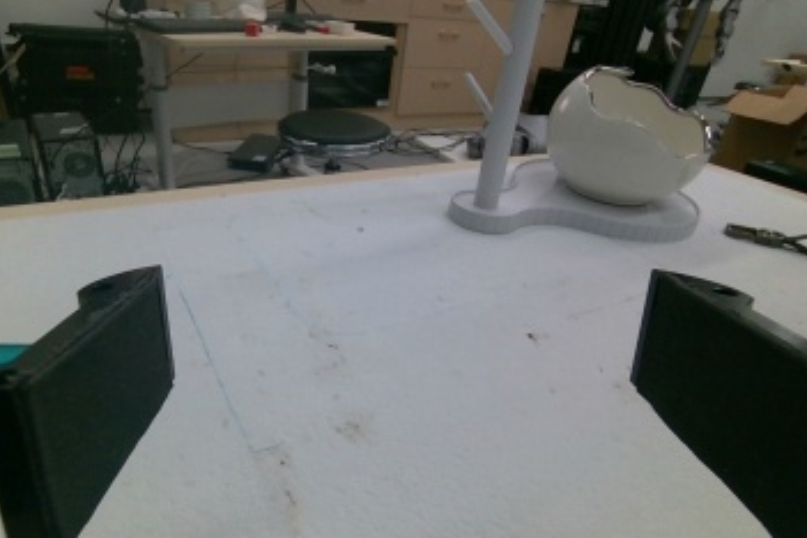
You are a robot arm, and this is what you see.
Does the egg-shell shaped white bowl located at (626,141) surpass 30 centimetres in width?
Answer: nope
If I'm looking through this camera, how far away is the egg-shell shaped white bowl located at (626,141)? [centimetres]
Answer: 39.5
